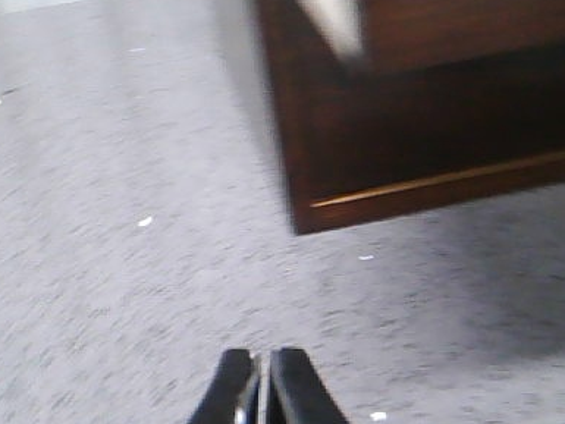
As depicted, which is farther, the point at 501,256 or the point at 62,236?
the point at 62,236

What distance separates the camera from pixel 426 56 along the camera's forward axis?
0.516ft

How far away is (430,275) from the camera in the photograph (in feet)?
0.929

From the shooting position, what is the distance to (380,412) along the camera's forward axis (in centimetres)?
22.7

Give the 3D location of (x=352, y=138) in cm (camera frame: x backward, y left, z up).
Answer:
(-29.7, -2.9, 3.0)

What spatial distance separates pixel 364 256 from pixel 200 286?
6.9 centimetres

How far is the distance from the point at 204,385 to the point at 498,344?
10.0cm

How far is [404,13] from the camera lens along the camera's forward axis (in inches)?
5.97

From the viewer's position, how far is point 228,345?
0.862 ft

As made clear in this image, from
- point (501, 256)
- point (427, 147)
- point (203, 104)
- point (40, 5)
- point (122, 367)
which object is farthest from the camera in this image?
point (40, 5)

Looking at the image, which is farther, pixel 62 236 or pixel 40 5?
pixel 40 5

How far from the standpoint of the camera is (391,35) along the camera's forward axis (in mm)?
154

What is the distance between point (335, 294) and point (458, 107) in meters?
0.093

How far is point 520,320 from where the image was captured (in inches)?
10.04

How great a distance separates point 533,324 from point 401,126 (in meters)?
0.095

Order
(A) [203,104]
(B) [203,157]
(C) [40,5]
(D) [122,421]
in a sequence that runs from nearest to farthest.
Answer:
1. (D) [122,421]
2. (B) [203,157]
3. (A) [203,104]
4. (C) [40,5]

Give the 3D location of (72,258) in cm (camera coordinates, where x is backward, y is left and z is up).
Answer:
(-32.8, 9.6, -2.1)

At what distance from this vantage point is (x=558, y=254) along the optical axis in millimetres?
283

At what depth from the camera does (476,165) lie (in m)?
0.318

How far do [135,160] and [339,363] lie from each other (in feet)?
0.682

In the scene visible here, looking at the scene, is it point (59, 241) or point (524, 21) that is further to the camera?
point (59, 241)

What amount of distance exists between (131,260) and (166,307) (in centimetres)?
4.2

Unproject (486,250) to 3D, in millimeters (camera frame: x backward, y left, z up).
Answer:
(-292, -81, -15)
